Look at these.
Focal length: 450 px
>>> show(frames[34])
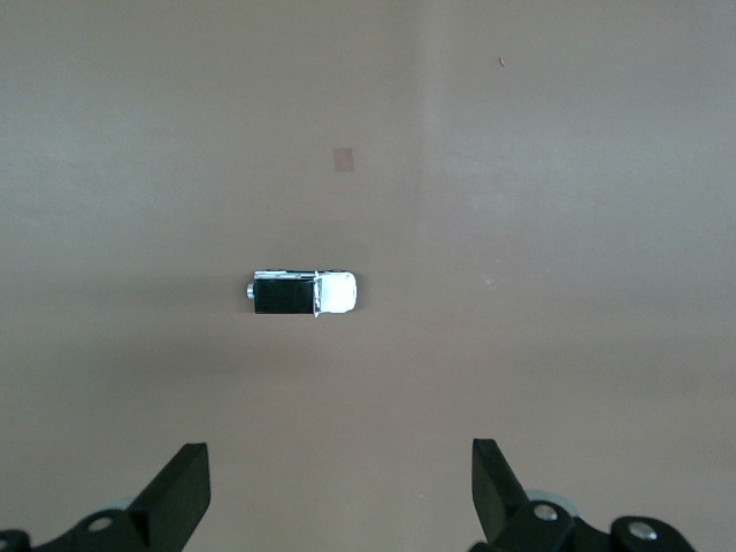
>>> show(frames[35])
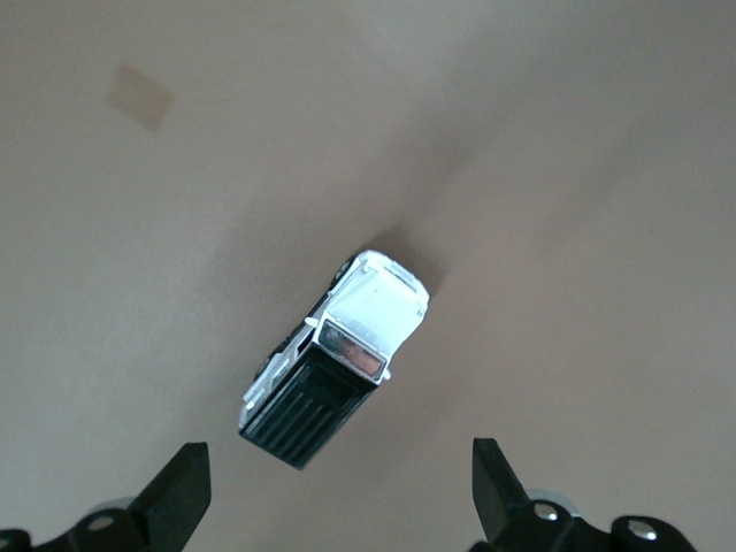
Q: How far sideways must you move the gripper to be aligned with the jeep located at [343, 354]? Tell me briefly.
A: Estimate: 0.2 inches to the left.
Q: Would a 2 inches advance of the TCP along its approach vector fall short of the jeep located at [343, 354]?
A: yes
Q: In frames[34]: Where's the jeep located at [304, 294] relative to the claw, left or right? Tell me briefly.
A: Left, no doubt.
